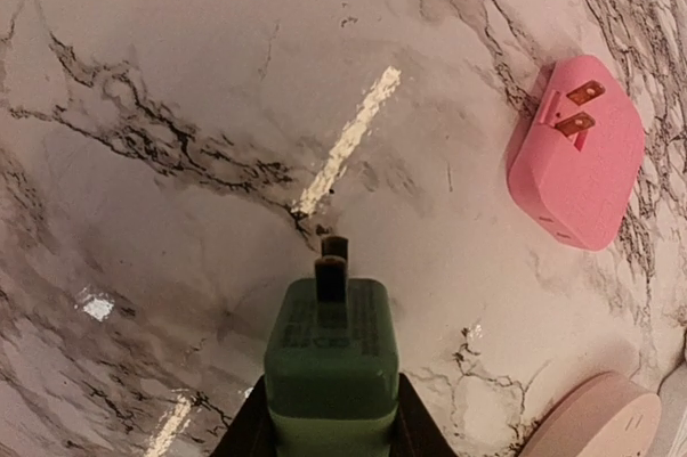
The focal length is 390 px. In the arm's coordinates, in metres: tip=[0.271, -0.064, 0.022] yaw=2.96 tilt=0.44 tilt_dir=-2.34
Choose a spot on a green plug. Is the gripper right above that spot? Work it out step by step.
Green plug: at (330, 360)
Going straight down, the gripper lands at: (332, 391)
Gap right in the picture ≈ -0.007 m
Gap up in the picture ≈ 0.024 m
Picture right, in the arm's axes = (cos(yaw), sin(yaw)) = (cos(2.96), sin(2.96)) = (-0.984, 0.181)
Picture up, in the arm's axes = (-sin(yaw), cos(yaw)) = (-0.181, -0.984)
Move = gap right × picture right + gap up × picture up = -0.007 × (-0.984, 0.181) + 0.024 × (-0.181, -0.984) = (0.003, -0.025) m
New position = tip + move = (0.271, -0.064) + (0.003, -0.025) = (0.274, -0.089) m
Distance to move = √(0.003² + (-0.025)²) = 0.025 m
Lined up (within 0.02 m)? 0.025 ≥ 0.02, so no
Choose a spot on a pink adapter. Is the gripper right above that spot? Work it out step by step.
Pink adapter: at (574, 171)
Going straight down, the gripper lands at: (332, 391)
Gap right in the picture ≈ 0.087 m
Gap up in the picture ≈ 0.057 m
Picture right, in the arm's axes = (cos(yaw), sin(yaw)) = (cos(2.96), sin(2.96)) = (-0.984, 0.181)
Picture up, in the arm's axes = (-sin(yaw), cos(yaw)) = (-0.181, -0.984)
Move = gap right × picture right + gap up × picture up = 0.087 × (-0.984, 0.181) + 0.057 × (-0.181, -0.984) = (-0.096, -0.040) m
New position = tip + move = (0.271, -0.064) + (-0.096, -0.040) = (0.175, -0.104) m
Distance to move = √((-0.096)² + (-0.040)²) = 0.104 m
Lined up (within 0.02 m)? 0.104 ≥ 0.02, so no
